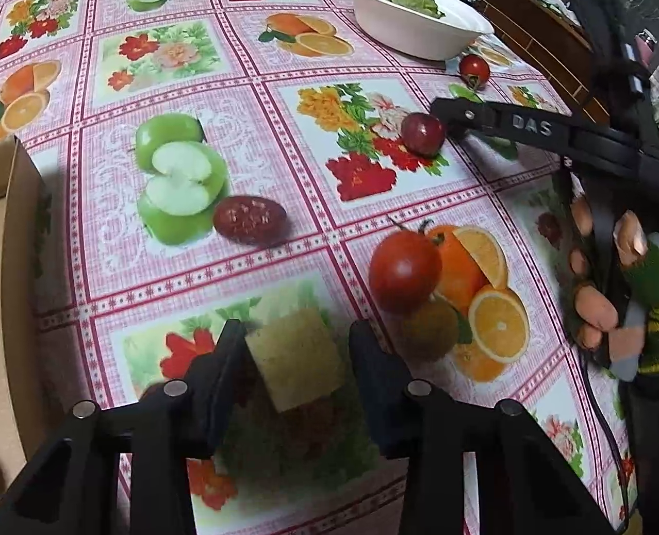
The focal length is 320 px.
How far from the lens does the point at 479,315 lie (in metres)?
0.157

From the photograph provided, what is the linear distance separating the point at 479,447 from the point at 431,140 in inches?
6.56

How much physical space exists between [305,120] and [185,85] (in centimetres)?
8.3

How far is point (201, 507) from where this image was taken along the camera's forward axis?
93 mm

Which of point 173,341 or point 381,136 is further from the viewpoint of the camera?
point 381,136

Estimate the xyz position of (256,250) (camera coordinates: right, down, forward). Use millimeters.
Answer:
(-33, -7, 141)

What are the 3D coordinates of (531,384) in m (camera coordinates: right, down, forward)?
(0.119, 0.069, 0.149)

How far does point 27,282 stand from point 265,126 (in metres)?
0.155

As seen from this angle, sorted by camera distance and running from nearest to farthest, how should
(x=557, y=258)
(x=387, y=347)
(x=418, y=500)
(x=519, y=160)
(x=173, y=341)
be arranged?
(x=418, y=500) < (x=173, y=341) < (x=387, y=347) < (x=557, y=258) < (x=519, y=160)

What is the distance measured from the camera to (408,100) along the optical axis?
20.9cm

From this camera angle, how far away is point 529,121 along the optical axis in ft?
0.379

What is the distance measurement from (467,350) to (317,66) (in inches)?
8.29

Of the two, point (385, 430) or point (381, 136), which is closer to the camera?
point (385, 430)

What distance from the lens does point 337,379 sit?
0.351 ft

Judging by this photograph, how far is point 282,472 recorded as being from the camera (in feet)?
0.355

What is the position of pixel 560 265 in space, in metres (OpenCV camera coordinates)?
(0.174, 0.002, 0.191)

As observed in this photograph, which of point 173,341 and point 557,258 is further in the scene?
point 557,258

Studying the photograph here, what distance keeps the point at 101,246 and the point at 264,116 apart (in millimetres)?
117

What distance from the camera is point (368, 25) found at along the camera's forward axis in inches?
8.63

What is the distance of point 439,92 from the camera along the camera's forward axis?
22.6 centimetres

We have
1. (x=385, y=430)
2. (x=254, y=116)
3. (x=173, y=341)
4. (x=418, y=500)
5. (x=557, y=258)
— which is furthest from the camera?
(x=557, y=258)

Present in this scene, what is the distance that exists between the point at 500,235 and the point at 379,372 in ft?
0.472

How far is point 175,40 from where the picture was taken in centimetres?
18.1
